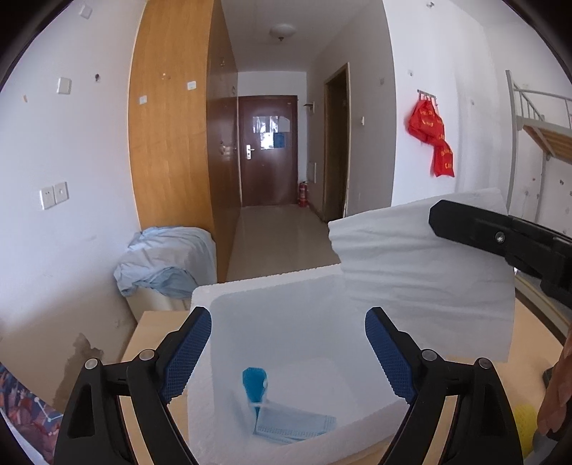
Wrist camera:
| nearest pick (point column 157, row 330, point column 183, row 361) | point column 183, row 361 |
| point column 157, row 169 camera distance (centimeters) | 122.7 |
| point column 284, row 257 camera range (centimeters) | 220.9 |
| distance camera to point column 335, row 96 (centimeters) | 222.5 |
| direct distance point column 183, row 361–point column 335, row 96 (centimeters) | 297.3 |
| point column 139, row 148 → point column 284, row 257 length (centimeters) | 164.0 |
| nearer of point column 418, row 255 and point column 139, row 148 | point column 418, row 255 |
